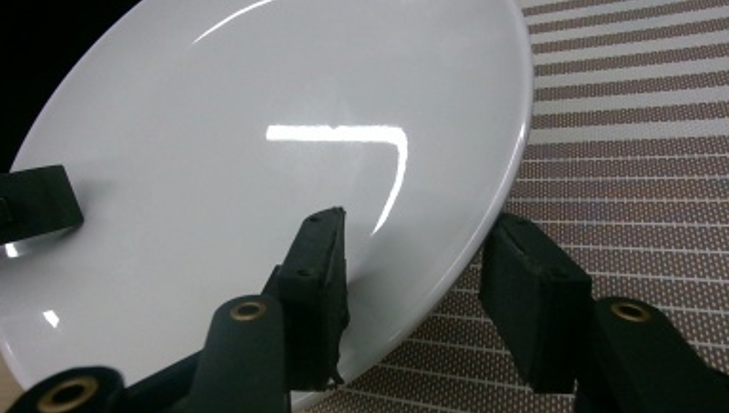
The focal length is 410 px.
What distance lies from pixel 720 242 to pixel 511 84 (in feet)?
0.446

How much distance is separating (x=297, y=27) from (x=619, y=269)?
0.168 metres

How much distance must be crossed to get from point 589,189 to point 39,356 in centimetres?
21.8

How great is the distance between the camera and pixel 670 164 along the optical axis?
189 millimetres

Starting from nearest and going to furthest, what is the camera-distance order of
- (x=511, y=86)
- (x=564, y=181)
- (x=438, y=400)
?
(x=511, y=86), (x=438, y=400), (x=564, y=181)

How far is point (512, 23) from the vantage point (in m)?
0.101

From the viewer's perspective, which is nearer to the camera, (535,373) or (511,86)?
(535,373)

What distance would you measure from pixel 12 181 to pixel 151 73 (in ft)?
0.236

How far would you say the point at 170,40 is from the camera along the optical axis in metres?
0.190

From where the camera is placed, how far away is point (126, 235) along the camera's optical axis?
15.6 cm

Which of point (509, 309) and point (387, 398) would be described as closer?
point (509, 309)

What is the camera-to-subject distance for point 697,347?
0.471ft

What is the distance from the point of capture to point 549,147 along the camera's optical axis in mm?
219

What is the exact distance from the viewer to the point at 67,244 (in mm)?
153

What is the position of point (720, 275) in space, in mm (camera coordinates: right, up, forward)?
(139, -27, 155)

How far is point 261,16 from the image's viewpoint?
7.19 inches

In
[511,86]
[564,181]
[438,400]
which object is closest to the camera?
[511,86]

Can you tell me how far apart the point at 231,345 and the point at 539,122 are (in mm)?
218

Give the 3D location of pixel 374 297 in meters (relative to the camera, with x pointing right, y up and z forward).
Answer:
(0.002, -0.020, 0.091)

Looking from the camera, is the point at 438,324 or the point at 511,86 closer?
the point at 511,86

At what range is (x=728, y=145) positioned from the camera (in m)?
0.185

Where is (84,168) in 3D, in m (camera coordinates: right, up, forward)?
(-0.114, 0.015, 0.172)

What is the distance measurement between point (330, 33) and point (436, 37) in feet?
0.179
